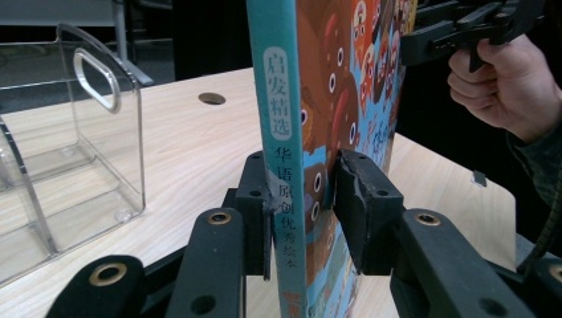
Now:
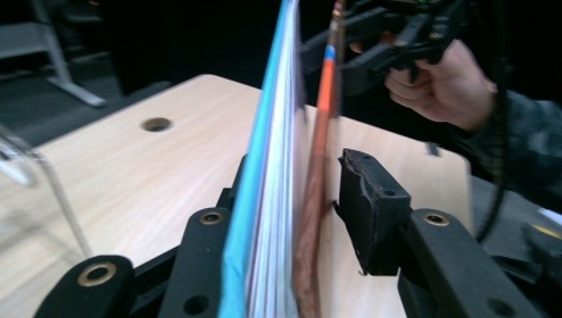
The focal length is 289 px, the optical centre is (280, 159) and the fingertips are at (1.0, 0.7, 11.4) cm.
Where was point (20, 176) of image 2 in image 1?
[103, 100]
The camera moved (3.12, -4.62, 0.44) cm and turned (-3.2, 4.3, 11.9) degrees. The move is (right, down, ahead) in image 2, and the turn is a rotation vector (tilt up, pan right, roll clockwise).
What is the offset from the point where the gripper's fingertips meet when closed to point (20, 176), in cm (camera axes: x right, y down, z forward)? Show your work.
In image 1: (103, 100)
Lens distortion: small
Without the rotation = (103, 100) rotated by (3.2, -4.3, -11.9) degrees = (59, 122)
Shift in y = 122 − 176 = -54 px
Pixels from centre = 122 − 159 = -37 px
Depth = (focal length × move down − pixels from centre × move ahead) / shift = (289 × (-4.62) − (-37) × 0.44) / (-54) = (-1335.18 − (-16.28)) / (-54) = -1318.9 / (-54) = 24.4 cm
Right of the camera ≈ -22.3 cm
Down from the camera ≈ 1.5 cm
Offset = (right, down, depth) − fingertips = (-22.3, 1.5, 24.4) − (1.0, 0.7, 11.4) = (-23.3, 0.8, 13.0) cm
Between the fingers? no
